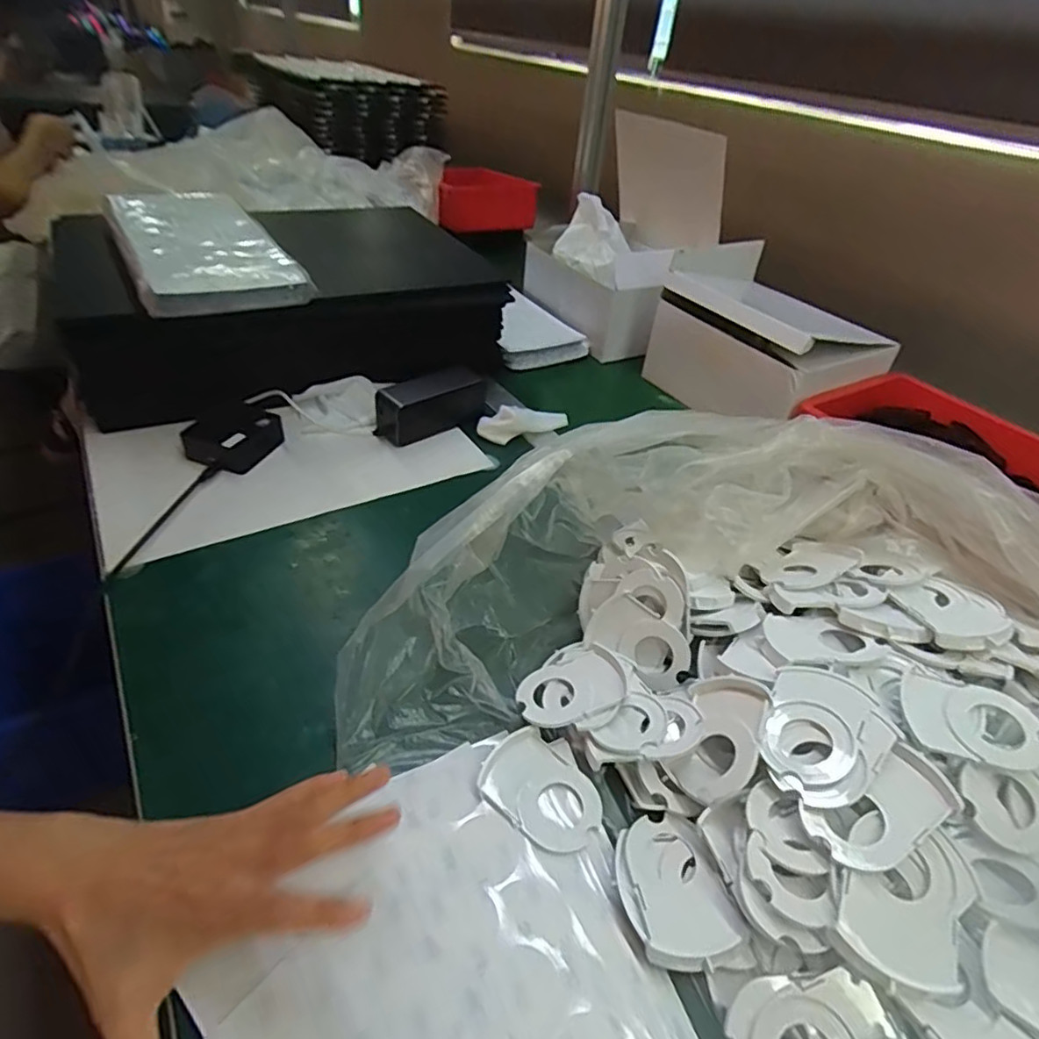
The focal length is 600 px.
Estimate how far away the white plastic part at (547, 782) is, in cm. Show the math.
Edges: (493, 748), (590, 840)
Physical size ≈ 8.7 cm
Size in pixels = √((590 − 493)² + (840 − 748)²) = 134 px
Depth = focal length × physical size ÷ size in pixels = 600 × 8.7 ÷ 134 = 39.0 cm
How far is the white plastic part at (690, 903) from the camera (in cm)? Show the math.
Edges: (642, 816), (715, 964)
Physical size ≈ 9.7 cm
Size in pixels = √((715 − 642)² + (964 − 816)²) = 165 px
Depth = focal length × physical size ÷ size in pixels = 600 × 9.7 ÷ 165 = 35.3 cm
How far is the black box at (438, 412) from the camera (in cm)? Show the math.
Edges: (375, 422), (487, 388)
Physical size ≈ 14.3 cm
Size in pixels = √((487 − 375)² + (422 − 388)²) = 117 px
Depth = focal length × physical size ÷ size in pixels = 600 × 14.3 ÷ 117 = 73.3 cm
